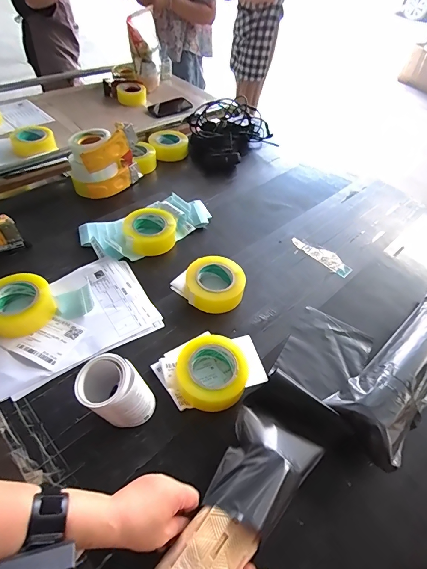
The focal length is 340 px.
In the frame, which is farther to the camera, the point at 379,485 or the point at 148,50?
the point at 148,50

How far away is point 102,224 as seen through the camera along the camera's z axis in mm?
862

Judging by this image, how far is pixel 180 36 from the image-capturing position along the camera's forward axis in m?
1.668

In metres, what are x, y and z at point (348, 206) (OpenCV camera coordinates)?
(0.395, -0.228, 0.984)

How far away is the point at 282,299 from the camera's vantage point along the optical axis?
0.740 meters

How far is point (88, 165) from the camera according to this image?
2.790ft

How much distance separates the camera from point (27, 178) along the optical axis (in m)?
0.982

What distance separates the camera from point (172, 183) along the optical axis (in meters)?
1.040

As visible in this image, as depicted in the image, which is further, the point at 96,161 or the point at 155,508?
the point at 96,161

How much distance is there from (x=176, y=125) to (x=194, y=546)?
1.196 m

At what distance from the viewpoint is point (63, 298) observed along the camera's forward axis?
2.333 ft

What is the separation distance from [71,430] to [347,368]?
0.503 metres

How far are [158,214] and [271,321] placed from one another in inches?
15.40

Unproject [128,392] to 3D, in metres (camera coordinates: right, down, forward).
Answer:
(-0.121, 0.154, 0.477)

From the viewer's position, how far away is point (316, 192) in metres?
1.023

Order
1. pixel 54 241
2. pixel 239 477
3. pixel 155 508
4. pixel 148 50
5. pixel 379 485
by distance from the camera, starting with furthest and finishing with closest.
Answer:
pixel 148 50 → pixel 54 241 → pixel 379 485 → pixel 239 477 → pixel 155 508

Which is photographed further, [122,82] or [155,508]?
[122,82]

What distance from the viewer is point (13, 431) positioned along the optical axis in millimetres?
539

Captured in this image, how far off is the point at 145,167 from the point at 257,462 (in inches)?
34.19

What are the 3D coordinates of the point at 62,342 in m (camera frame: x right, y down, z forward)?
(-0.288, 0.110, 0.639)

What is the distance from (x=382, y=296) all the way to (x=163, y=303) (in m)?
0.502

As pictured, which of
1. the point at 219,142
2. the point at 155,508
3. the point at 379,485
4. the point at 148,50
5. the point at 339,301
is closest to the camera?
the point at 155,508

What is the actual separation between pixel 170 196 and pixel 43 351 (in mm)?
501
